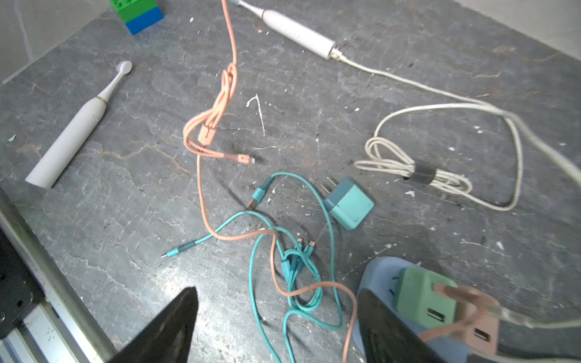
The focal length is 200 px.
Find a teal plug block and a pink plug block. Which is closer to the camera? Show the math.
Teal plug block: pixel (348, 204), depth ≈ 23.5 cm
Pink plug block: pixel (472, 326), depth ≈ 15.5 cm
Comparison: 15.5 < 23.5
Answer: pink plug block
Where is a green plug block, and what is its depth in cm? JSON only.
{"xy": [418, 298], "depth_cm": 16.4}
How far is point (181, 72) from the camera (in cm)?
33.2
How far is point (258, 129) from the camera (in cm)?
29.8
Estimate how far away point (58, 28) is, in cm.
40.3
